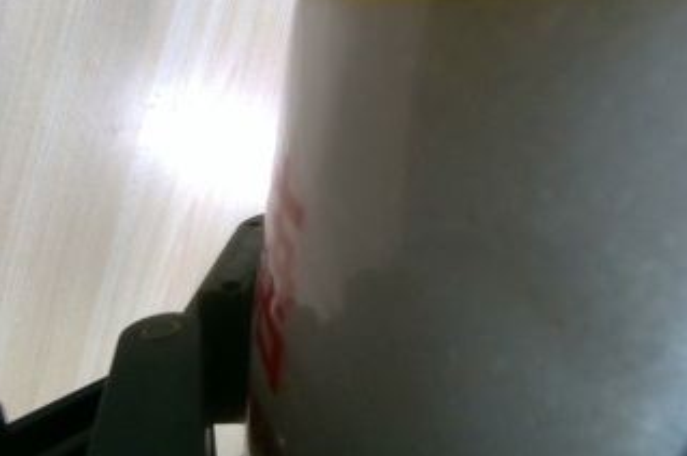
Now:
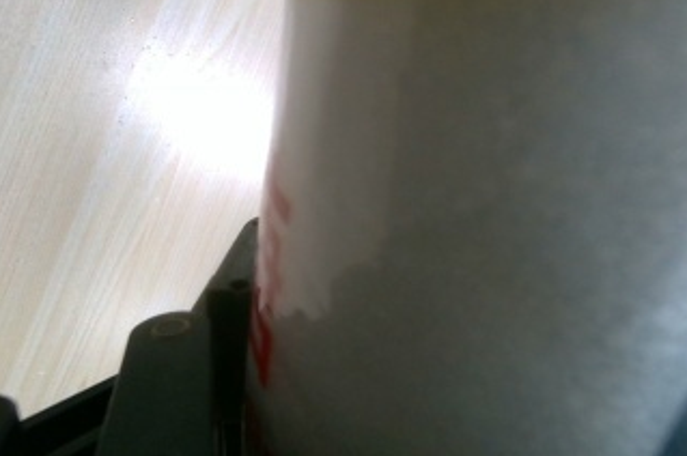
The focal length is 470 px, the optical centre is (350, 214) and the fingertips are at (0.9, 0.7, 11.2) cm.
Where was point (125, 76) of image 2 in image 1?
[134, 137]
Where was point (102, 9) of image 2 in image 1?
[103, 78]
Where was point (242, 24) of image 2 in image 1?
[240, 66]
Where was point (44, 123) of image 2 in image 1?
[61, 196]
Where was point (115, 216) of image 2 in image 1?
[141, 272]
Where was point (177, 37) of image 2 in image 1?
[179, 90]
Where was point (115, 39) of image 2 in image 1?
[119, 104]
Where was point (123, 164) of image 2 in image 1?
[143, 221]
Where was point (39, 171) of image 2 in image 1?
[63, 242]
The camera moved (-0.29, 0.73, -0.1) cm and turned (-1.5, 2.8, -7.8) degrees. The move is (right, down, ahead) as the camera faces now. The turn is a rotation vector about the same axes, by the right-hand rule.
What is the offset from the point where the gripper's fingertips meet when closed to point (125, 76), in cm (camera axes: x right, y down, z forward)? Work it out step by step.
Match in image 1: (134, 137)
Lens distortion: small
Corrected for the turn = (134, 137) rotated by (1.5, -2.8, 7.8) degrees = (118, 91)
Disparity in y = 91 - 76 = 15 px
Pixels from centre = 91 - 214 = -123 px
Depth = (focal length * move down - pixels from centre * move ahead) / disparity = (470 * 0.73 - (-123) * (-0.1)) / 15 = (343.1 - 12.3) / 15 = 330.8 / 15 = 22.1 cm
Right of the camera = (x - centre x) * depth / focal length = (125 - 350) * 22.1 / 470 = -10.6 cm
Down from the camera = (y - centre y) * depth / focal length = (76 - 214) * 22.1 / 470 = -6.5 cm
Offset = (right, down, depth) - fingertips = (-10.6, -6.5, 22.1) - (0.9, 0.7, 11.2) = (-11.5, -7.2, 10.9) cm
Between the fingers? no
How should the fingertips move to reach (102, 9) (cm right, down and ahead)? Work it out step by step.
Match in image 1: (103, 78)
Lens distortion: small
Corrected for the turn = (103, 78) rotated by (1.5, -2.8, 7.8) degrees = (93, 26)
Disparity in y = 26 - 9 = 17 px
Pixels from centre = 26 - 214 = -188 px
Depth = (focal length * move down - pixels from centre * move ahead) / disparity = (470 * 0.73 - (-188) * (-0.1)) / 17 = (343.1 - 18.8) / 17 = 324.3 / 17 = 19.1 cm
Right of the camera = (x - centre x) * depth / focal length = (102 - 350) * 19.1 / 470 = -10.1 cm
Down from the camera = (y - centre y) * depth / focal length = (9 - 214) * 19.1 / 470 = -8.3 cm
Offset = (right, down, depth) - fingertips = (-10.1, -8.3, 19.1) - (0.9, 0.7, 11.2) = (-11.0, -9.0, 7.9) cm
Between the fingers? no
